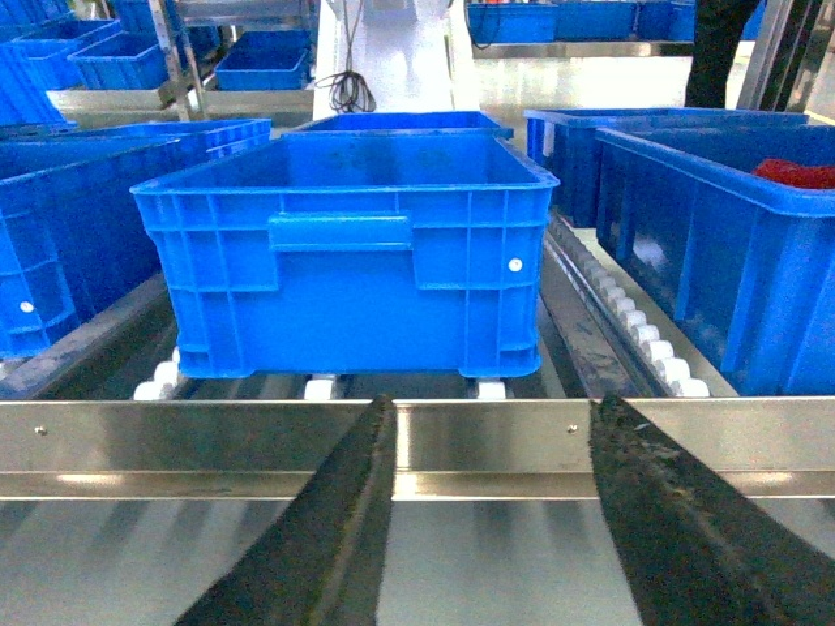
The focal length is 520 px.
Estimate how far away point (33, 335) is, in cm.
49.0
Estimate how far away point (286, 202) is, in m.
0.368
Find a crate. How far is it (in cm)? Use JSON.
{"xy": [346, 253], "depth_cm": 38.8}
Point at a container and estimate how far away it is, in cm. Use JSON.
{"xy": [728, 247], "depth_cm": 43.0}
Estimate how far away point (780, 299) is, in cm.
37.6
